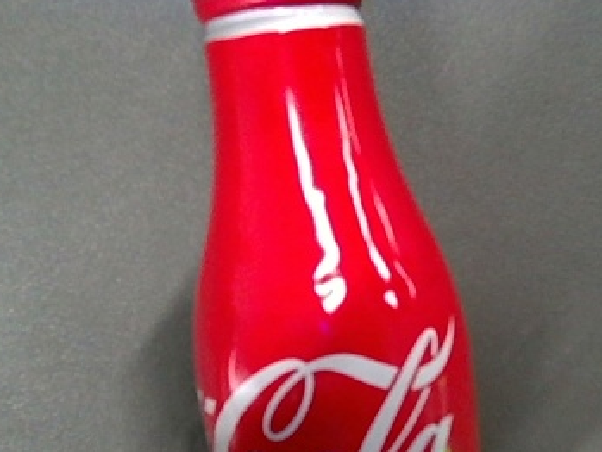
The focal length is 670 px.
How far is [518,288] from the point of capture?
0.477ft

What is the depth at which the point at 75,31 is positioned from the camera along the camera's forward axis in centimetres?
13.7

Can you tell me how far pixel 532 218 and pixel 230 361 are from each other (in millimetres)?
76

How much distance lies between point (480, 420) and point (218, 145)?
0.089m

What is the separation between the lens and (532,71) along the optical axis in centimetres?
13.9

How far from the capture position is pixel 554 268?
145 mm

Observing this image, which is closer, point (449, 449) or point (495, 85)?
point (449, 449)

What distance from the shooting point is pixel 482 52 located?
0.453 ft

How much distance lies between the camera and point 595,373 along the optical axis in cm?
14.8

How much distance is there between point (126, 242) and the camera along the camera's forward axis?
14.3 cm

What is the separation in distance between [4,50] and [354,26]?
0.071m

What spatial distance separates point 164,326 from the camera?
0.146m

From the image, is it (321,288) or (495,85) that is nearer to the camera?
(321,288)

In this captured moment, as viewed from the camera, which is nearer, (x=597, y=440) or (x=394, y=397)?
(x=394, y=397)

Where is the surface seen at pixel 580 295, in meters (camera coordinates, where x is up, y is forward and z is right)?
(-0.016, 0.146, 0.064)

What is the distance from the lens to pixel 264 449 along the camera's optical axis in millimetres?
105

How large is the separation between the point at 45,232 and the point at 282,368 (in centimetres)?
6.6

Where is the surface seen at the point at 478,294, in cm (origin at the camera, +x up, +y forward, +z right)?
(-1.5, 14.6, 4.0)

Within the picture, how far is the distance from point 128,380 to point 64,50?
6.9 cm

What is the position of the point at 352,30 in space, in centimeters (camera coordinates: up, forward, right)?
(3.1, 10.9, 0.9)
